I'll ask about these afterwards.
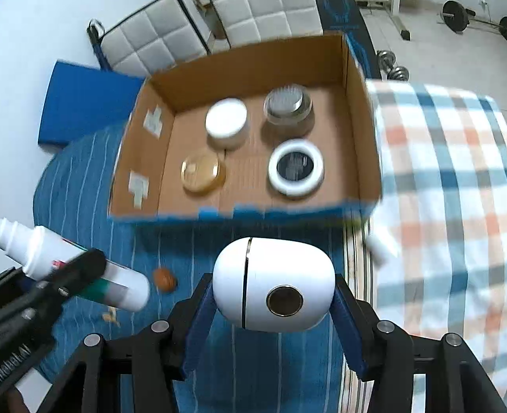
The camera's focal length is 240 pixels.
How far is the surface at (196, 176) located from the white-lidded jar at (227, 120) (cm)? 9.6 cm.
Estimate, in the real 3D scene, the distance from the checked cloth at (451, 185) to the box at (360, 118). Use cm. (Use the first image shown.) 16.5 cm.
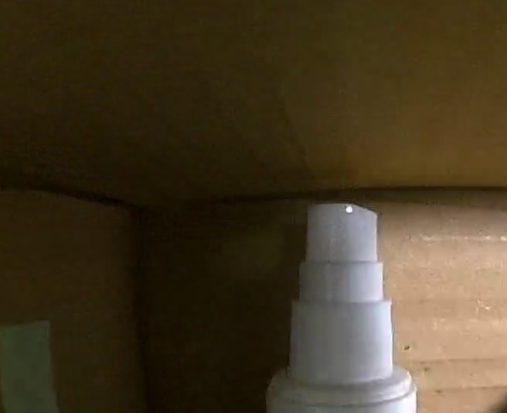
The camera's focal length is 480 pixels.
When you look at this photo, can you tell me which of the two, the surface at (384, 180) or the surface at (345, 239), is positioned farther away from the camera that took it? The surface at (384, 180).
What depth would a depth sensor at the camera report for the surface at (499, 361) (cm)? 10.5 cm.
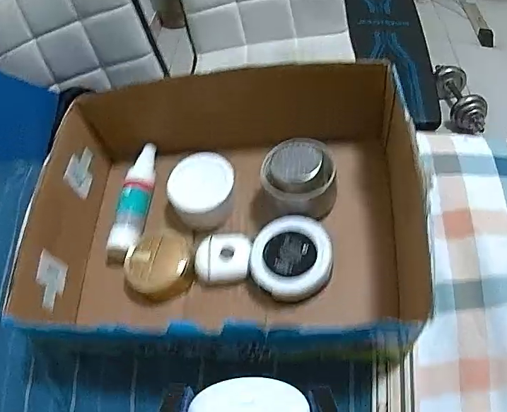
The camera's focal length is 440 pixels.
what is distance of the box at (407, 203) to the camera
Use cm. 34.6 cm.
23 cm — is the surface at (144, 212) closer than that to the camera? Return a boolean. False
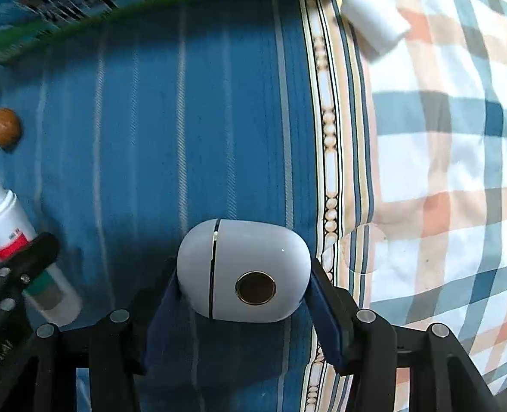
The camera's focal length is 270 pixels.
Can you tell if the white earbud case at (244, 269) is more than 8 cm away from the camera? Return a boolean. True
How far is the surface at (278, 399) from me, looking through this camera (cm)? 17.5 cm.
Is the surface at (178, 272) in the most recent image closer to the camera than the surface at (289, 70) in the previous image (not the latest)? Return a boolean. True
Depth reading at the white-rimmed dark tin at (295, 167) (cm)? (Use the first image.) 30.4 cm.
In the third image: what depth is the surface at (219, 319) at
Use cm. 38.6 cm.
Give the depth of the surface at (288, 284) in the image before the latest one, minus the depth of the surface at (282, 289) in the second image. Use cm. 24.5 cm.
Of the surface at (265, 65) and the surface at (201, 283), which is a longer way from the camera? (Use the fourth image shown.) The surface at (265, 65).
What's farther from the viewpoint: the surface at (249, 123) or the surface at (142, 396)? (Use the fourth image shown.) The surface at (142, 396).
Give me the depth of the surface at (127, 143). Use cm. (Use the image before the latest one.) 49.1 cm.
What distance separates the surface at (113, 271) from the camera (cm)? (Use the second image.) 12.1 cm.
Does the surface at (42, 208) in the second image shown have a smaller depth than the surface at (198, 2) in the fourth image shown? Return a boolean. True
